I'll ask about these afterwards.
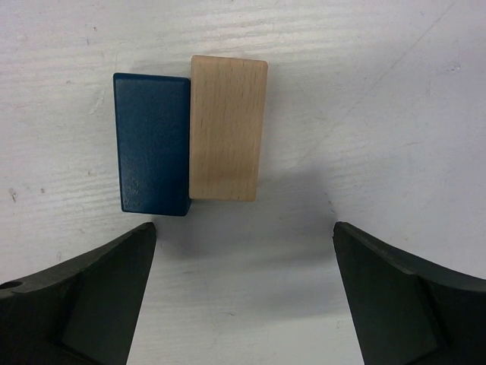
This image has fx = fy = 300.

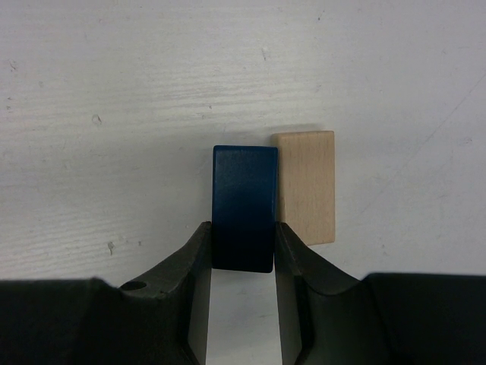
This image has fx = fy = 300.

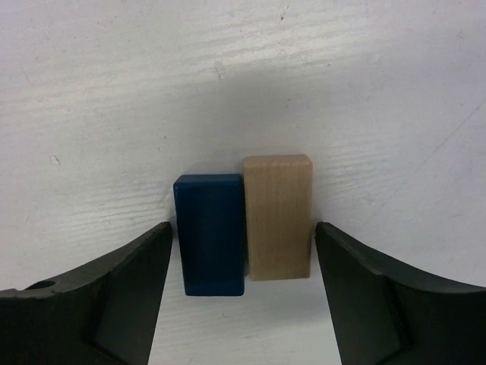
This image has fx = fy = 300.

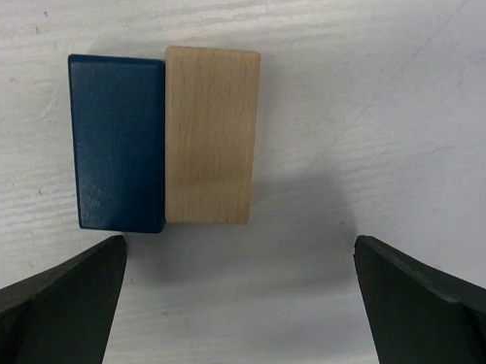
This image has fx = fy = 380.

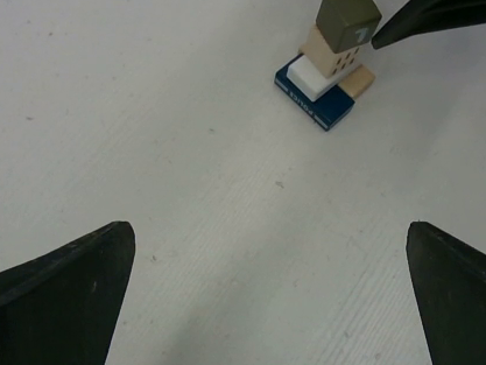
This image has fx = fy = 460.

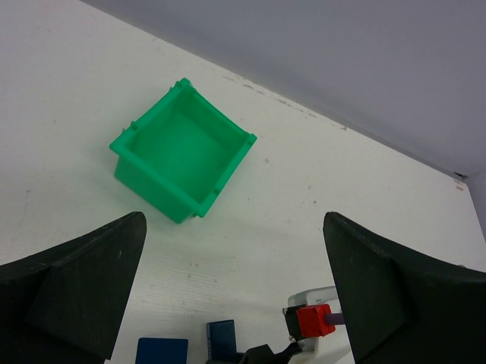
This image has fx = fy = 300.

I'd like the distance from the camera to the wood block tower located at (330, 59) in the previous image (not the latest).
31.9 centimetres
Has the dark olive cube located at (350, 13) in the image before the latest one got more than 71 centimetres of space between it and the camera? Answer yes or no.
no
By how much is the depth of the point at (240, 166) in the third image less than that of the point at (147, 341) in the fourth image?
2.5 centimetres
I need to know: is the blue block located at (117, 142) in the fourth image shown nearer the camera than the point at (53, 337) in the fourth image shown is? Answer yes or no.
no
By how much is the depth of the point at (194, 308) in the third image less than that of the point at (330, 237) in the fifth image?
16.2 centimetres
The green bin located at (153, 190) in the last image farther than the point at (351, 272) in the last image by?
22.8 centimetres
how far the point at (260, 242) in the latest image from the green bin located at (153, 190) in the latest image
17.3 centimetres
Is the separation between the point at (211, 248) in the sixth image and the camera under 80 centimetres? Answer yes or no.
yes
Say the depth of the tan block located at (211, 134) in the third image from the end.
12.5 centimetres
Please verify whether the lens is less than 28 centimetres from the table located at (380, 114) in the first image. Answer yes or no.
yes
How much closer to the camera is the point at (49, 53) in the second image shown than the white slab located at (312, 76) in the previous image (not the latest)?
20.7 centimetres
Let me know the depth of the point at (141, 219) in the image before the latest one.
32.3 centimetres
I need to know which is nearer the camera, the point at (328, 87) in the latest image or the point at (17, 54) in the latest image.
the point at (17, 54) in the latest image
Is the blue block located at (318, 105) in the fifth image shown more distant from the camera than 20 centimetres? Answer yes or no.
yes
